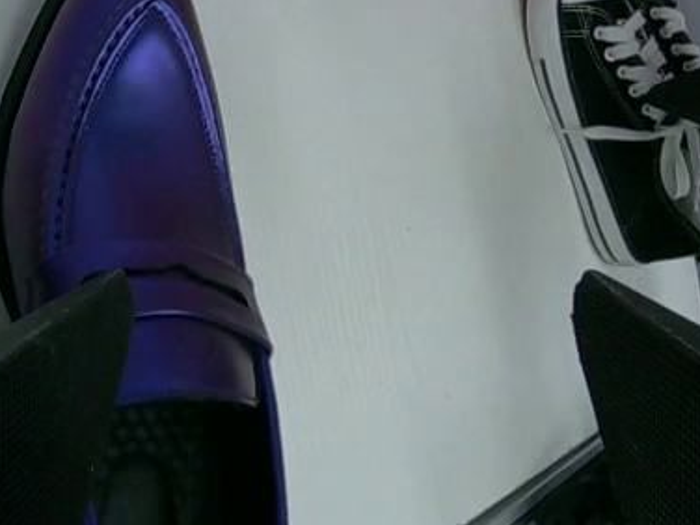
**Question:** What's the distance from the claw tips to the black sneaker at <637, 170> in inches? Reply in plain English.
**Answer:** Distance from the fingertips to the black sneaker at <637, 170>: 17 in.

